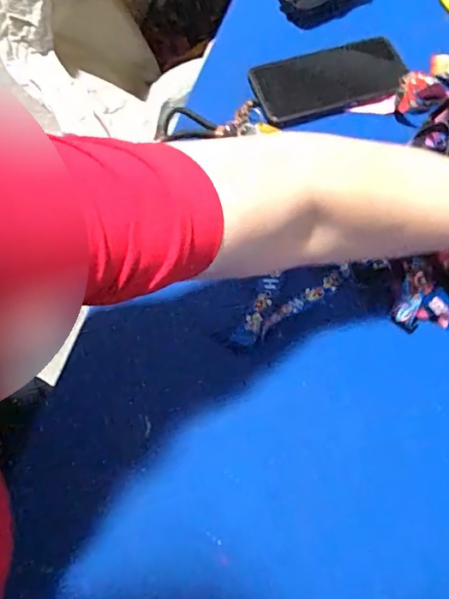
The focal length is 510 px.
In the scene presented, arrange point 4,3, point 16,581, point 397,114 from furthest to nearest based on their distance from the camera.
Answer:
point 4,3
point 397,114
point 16,581

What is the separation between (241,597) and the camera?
0.38 m

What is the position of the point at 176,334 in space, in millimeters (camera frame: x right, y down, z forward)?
(-38, 28, 436)

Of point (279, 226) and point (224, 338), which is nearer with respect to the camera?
point (279, 226)

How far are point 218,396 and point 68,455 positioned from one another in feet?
0.39

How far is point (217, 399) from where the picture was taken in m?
0.42

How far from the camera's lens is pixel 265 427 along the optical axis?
1.378 feet

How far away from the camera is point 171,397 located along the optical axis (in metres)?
0.42

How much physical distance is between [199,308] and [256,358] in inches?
2.53

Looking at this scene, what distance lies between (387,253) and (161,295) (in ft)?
0.63

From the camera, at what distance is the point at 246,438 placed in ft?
1.36

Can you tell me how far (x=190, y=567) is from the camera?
1.266 feet

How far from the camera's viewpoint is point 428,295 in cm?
41.9

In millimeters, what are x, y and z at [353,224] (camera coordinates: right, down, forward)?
(83, -49, 320)

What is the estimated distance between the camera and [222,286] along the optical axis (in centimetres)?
44.5

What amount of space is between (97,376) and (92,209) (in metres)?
0.21

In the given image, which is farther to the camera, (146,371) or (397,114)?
(397,114)

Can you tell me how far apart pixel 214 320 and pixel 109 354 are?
3.53 inches

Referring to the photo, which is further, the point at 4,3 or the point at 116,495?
the point at 4,3

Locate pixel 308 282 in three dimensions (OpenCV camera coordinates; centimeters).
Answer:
(7.6, -1.6, 44.7)

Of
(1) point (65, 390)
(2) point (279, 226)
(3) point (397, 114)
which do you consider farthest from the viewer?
(3) point (397, 114)

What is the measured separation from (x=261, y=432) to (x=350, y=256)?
0.533 ft

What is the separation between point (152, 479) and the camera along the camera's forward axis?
1.329 feet
